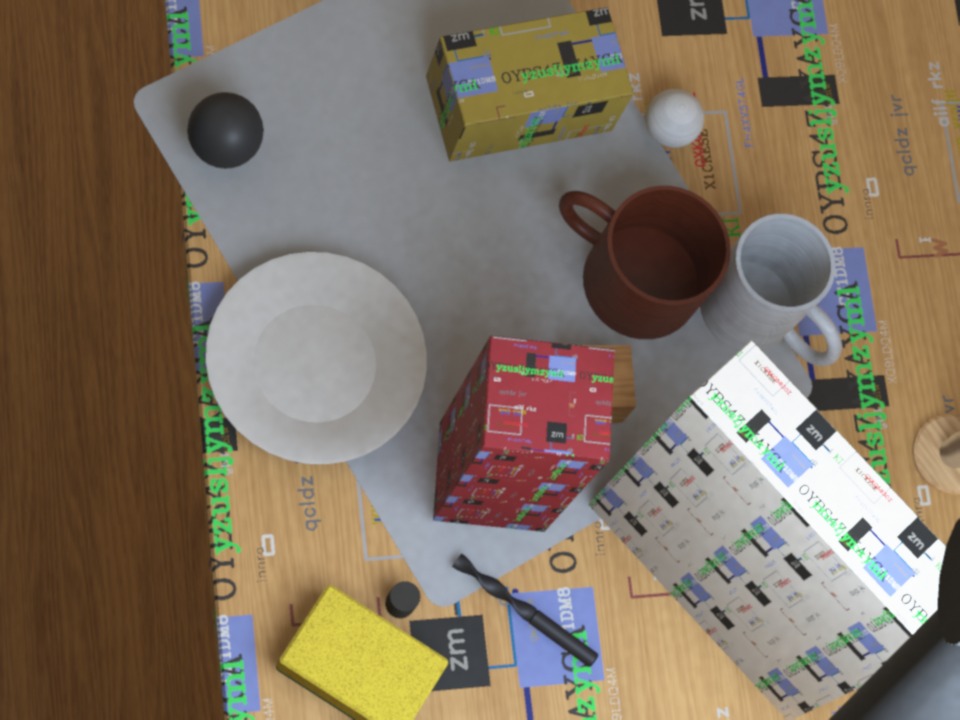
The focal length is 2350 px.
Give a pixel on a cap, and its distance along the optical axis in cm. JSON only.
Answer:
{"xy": [402, 599], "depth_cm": 153.0}

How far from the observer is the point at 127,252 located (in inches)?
96.04

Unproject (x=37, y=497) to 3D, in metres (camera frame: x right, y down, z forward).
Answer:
(-0.443, 0.138, 2.351)

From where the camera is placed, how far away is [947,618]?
1.010m

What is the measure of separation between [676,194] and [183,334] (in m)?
0.944

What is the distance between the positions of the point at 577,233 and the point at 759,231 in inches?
5.00

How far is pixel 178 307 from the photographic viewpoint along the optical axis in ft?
7.978

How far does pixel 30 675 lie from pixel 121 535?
0.165 m

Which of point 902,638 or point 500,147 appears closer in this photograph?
point 902,638

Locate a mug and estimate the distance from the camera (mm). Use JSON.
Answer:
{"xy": [781, 278], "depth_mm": 1663}

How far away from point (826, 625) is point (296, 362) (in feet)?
1.338

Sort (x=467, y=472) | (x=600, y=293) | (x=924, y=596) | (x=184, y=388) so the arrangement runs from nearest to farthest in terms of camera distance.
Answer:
(x=924, y=596) < (x=467, y=472) < (x=600, y=293) < (x=184, y=388)

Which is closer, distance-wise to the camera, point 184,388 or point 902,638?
point 902,638

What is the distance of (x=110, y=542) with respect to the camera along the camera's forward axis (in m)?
2.350

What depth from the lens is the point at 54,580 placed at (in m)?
2.330

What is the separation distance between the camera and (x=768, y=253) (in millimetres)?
1643

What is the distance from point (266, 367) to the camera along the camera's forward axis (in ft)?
5.192

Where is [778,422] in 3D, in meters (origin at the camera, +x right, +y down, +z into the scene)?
(0.170, 0.036, 1.341)

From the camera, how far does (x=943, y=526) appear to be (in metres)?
1.637
